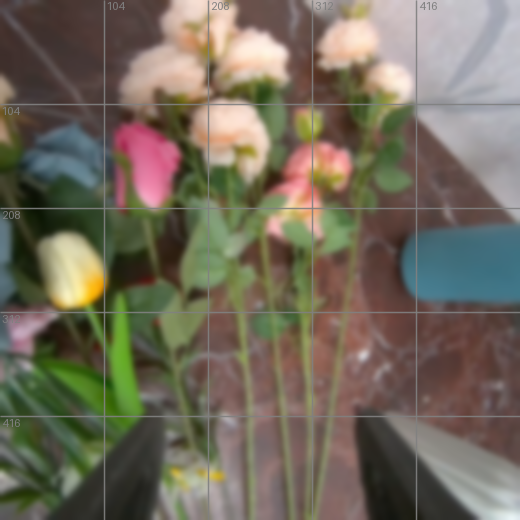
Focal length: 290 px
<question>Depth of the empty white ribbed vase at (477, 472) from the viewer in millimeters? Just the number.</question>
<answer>291</answer>
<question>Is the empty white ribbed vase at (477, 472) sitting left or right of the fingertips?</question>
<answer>right</answer>
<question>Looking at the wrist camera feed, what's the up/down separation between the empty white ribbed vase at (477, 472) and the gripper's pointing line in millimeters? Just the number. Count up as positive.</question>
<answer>-223</answer>
